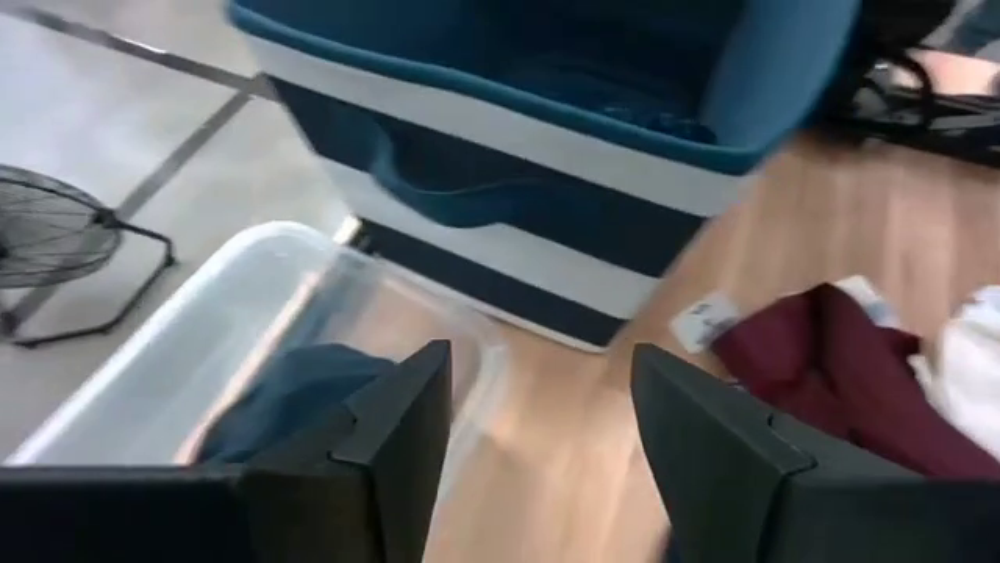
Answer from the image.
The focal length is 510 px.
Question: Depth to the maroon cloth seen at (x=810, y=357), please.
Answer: I'd say 407 mm.

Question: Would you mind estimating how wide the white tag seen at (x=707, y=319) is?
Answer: It's about 33 mm across.

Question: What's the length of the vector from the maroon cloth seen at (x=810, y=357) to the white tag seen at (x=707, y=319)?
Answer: Roughly 84 mm in a straight line.

